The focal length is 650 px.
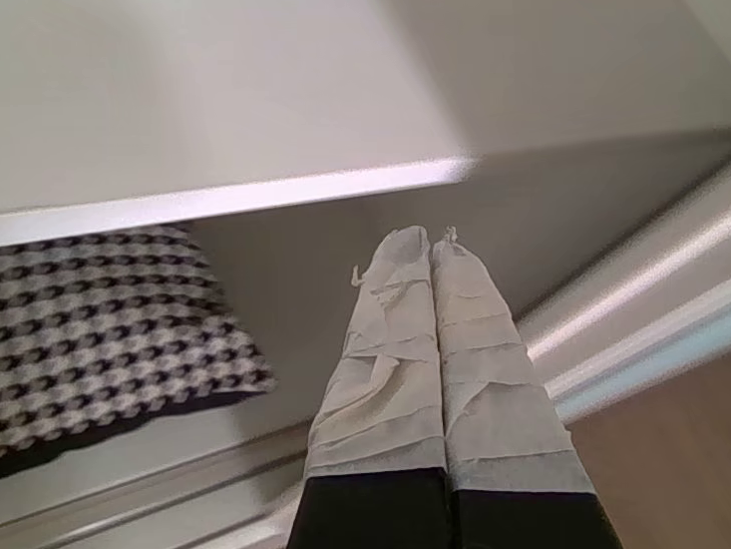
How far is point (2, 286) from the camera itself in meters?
0.499

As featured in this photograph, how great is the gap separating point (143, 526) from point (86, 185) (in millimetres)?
466

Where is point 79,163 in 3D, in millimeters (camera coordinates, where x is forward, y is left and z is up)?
(205, 91, 35)

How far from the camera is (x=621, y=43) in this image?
376 mm

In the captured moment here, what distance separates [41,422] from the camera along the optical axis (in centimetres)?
48.4

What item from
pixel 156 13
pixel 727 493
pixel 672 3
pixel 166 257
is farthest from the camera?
pixel 727 493

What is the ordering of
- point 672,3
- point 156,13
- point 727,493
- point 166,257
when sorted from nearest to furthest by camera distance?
point 156,13
point 672,3
point 166,257
point 727,493

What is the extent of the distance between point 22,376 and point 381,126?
0.371m

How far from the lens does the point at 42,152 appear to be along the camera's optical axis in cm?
20.2

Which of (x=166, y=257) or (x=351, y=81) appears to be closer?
(x=351, y=81)

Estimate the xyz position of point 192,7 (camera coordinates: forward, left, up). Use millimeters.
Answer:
(257, 69, 106)

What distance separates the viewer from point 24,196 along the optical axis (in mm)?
193

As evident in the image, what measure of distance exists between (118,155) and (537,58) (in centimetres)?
22.4

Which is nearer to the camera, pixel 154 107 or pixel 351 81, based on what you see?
pixel 154 107

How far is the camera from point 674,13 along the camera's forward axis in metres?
0.416

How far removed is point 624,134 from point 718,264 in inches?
4.00

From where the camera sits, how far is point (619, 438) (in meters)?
0.941

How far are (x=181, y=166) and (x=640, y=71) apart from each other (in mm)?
278

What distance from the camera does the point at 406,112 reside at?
27.9 cm

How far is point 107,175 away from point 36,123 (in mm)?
28

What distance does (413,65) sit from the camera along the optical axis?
0.966ft

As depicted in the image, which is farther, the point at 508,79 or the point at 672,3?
the point at 672,3

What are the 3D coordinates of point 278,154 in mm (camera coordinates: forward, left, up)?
(240, 32, 45)
